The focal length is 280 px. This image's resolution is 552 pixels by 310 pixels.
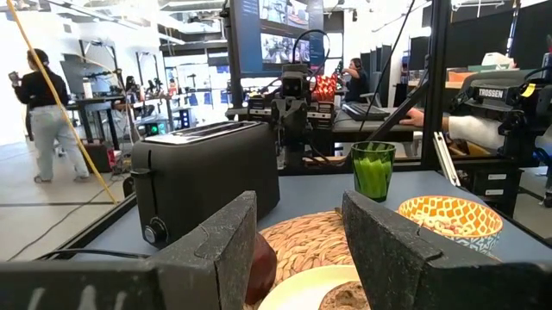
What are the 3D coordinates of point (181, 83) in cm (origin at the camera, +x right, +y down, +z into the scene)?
(-168.8, -130.2, 485.7)

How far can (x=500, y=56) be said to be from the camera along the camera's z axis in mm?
2471

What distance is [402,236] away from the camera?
0.220 feet

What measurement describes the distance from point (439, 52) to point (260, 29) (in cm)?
64.7

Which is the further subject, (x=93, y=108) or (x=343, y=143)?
(x=93, y=108)

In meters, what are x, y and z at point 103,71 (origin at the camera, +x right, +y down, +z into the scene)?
(-2.409, -1.198, 3.821)

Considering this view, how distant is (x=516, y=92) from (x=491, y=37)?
121.13 inches

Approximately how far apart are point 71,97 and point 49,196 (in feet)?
4.618

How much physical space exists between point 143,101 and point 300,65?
4.379m

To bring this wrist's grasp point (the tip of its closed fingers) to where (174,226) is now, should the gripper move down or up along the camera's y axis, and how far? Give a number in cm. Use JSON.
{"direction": "down", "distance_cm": 7.5}

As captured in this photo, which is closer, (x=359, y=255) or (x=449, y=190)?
(x=359, y=255)

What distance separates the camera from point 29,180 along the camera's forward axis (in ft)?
11.170

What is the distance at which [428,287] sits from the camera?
5.6cm

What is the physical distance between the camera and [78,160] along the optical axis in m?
3.389

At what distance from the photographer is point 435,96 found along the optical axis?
26.94 inches

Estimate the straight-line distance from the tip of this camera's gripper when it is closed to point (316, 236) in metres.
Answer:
0.349

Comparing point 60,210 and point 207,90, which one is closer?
point 60,210

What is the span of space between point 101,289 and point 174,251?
0.090 ft

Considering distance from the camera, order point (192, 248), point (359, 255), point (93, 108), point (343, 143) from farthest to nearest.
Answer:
point (93, 108) → point (343, 143) → point (359, 255) → point (192, 248)

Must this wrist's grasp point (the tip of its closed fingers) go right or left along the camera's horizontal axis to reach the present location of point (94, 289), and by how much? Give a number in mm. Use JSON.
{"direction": "left", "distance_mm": 33}

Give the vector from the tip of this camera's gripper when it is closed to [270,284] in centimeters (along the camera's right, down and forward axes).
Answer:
(-1.9, 12.5, 20.6)

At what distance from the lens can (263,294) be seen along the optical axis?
1.023 feet

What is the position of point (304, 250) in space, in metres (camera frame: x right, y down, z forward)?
(0.038, 0.134, 0.404)

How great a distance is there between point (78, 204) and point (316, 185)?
9.386 feet

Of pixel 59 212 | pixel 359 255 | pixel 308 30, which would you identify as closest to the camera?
pixel 359 255

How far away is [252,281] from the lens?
0.288 metres

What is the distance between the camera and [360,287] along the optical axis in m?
0.287
